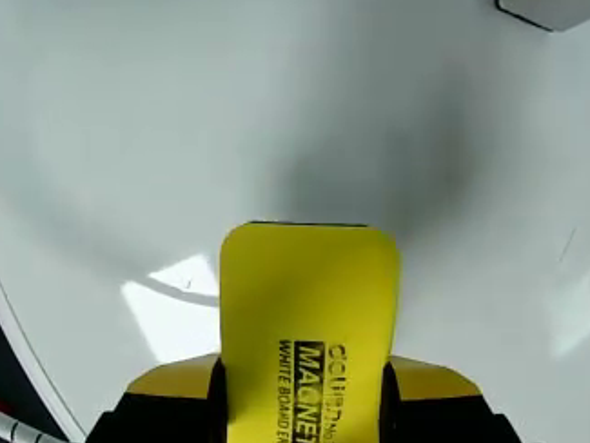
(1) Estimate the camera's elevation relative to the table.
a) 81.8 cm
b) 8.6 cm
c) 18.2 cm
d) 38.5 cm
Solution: c
